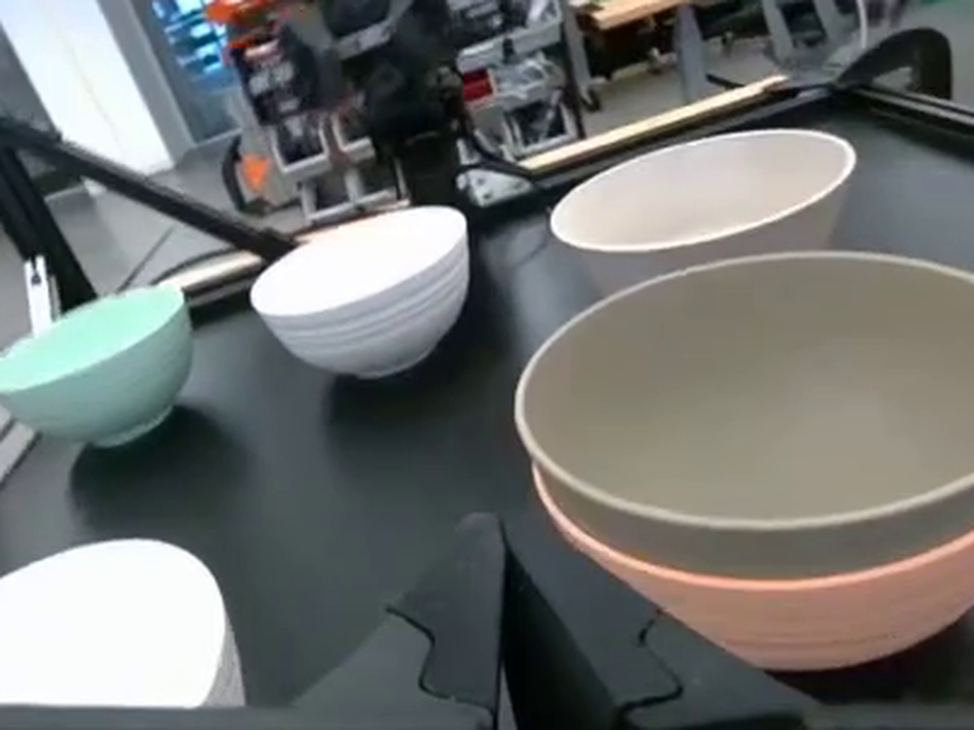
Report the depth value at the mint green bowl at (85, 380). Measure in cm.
about 50.1 cm
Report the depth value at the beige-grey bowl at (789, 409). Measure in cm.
about 29.3 cm
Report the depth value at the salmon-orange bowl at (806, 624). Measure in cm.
about 19.8 cm
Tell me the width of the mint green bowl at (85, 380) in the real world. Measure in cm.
about 12.5 cm
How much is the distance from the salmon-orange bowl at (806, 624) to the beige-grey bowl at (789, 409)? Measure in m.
about 0.117 m
